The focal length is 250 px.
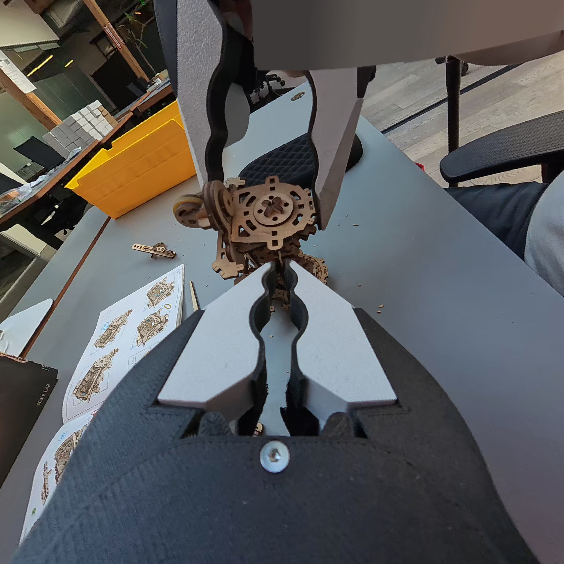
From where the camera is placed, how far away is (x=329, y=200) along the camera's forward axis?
0.450 feet

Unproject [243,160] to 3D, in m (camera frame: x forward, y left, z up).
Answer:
(0.471, 0.074, 0.231)

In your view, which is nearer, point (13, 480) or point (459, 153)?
point (13, 480)

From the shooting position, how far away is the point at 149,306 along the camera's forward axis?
0.304 m

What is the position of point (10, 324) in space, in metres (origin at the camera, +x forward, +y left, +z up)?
(0.455, 0.501, -0.078)

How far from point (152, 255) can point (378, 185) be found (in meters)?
0.324

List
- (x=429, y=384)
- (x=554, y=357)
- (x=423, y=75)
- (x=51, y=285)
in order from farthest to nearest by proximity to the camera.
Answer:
(x=423, y=75)
(x=51, y=285)
(x=554, y=357)
(x=429, y=384)

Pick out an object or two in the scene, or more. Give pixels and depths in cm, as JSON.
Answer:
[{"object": "yellow bin", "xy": [138, 169], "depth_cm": 50.3}]

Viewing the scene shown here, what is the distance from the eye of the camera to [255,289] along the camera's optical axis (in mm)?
107

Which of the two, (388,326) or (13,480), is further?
(13,480)

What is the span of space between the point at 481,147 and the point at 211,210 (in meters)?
0.474

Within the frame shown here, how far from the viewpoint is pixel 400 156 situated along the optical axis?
27.5 cm

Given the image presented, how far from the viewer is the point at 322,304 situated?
0.098 m

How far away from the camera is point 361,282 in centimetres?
20.0

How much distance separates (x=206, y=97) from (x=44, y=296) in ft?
1.854

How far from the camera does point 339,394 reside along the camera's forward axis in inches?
2.57

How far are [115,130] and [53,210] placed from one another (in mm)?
1156

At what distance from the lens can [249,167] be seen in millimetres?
390
